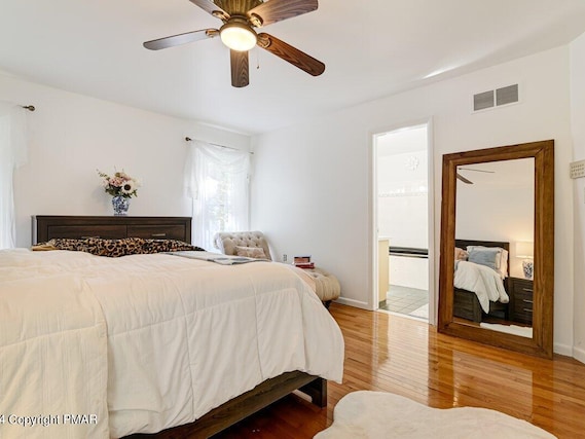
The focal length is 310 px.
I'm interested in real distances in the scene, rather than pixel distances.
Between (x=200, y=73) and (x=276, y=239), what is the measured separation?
266 cm

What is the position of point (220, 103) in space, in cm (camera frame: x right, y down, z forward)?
(-89, -144, 384)

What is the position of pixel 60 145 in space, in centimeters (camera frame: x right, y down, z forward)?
(-255, -81, 343)

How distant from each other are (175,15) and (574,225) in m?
3.50

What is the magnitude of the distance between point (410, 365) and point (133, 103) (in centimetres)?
410

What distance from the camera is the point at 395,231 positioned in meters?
6.21

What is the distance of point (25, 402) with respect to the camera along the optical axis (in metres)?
0.87

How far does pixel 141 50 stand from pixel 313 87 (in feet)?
5.49

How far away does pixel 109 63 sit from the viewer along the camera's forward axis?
9.32 feet

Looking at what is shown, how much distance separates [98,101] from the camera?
3674 mm

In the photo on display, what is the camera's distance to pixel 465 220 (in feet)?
10.0

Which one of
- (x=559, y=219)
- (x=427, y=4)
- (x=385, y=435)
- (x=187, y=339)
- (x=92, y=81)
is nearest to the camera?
(x=187, y=339)

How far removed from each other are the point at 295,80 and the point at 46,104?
2.66 meters

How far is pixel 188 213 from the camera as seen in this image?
4.51 metres

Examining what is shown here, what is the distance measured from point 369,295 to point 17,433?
3.43 meters

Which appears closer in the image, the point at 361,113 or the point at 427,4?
the point at 427,4

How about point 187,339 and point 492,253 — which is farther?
point 492,253

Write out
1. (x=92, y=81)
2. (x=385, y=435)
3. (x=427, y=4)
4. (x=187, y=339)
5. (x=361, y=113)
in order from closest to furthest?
(x=187, y=339) < (x=385, y=435) < (x=427, y=4) < (x=92, y=81) < (x=361, y=113)

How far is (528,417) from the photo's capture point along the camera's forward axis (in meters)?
1.74

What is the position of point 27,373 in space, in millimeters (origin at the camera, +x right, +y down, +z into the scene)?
(-740, 431, 873)

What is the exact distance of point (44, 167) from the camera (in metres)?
3.34

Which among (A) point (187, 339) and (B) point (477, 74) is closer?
(A) point (187, 339)

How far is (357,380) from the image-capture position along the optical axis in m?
2.15
